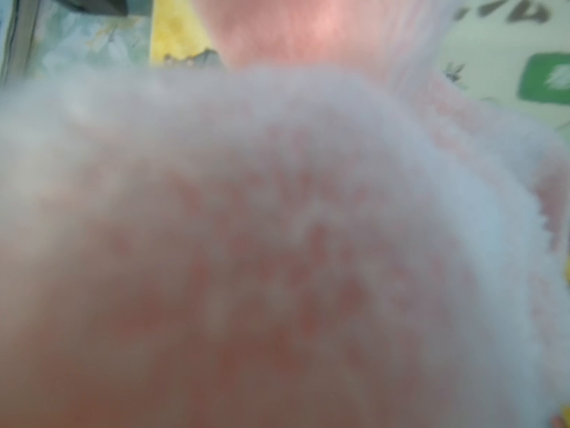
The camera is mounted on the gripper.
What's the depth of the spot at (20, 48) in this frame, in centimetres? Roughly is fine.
18cm
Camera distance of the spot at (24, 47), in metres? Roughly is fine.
0.18m
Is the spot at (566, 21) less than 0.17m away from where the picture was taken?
yes
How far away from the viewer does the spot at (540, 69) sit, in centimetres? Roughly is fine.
8cm
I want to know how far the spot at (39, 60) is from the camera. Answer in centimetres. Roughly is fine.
18cm
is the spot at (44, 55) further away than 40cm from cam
no
